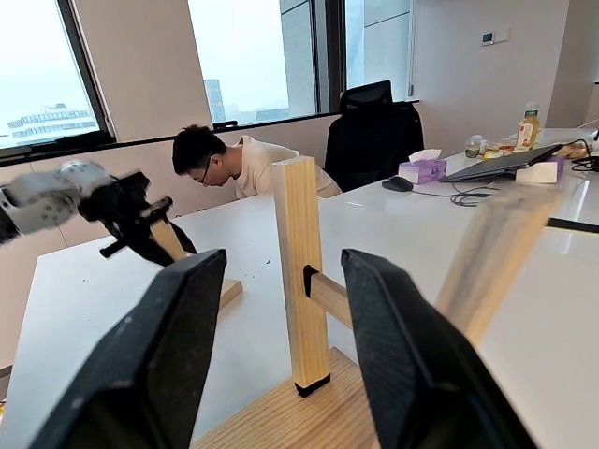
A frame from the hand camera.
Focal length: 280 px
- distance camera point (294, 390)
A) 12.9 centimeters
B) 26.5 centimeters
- B
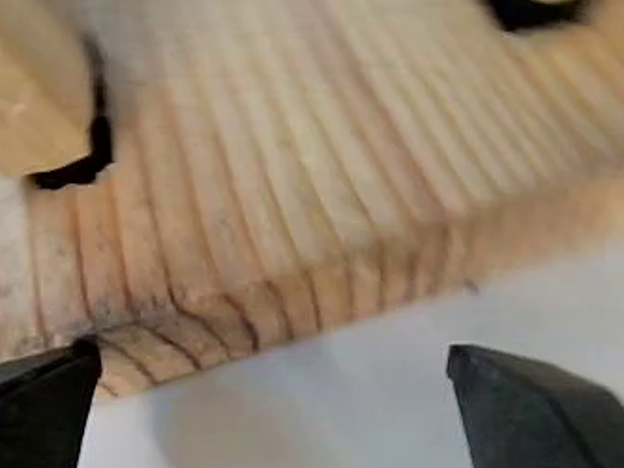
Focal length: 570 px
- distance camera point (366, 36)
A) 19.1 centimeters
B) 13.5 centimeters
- B
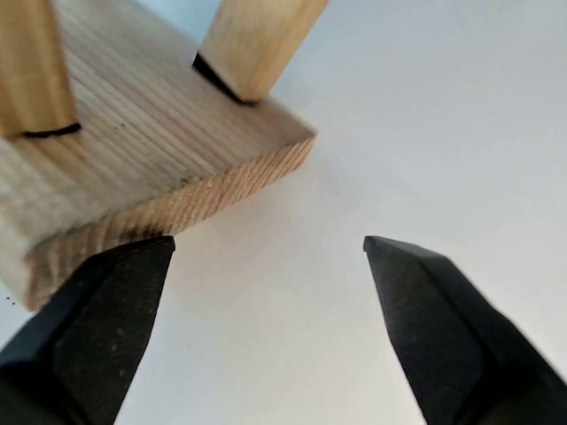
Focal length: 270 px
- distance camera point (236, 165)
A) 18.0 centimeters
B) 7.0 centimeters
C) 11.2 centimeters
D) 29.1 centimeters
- C
